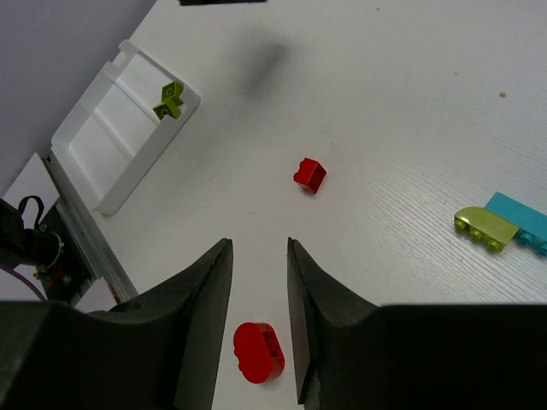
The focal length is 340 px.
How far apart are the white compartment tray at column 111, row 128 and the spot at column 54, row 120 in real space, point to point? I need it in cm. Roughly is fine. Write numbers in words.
Twenty-two centimetres.
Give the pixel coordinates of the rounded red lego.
column 259, row 352
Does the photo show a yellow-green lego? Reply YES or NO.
YES.
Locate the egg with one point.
No egg visible.
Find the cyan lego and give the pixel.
column 521, row 224
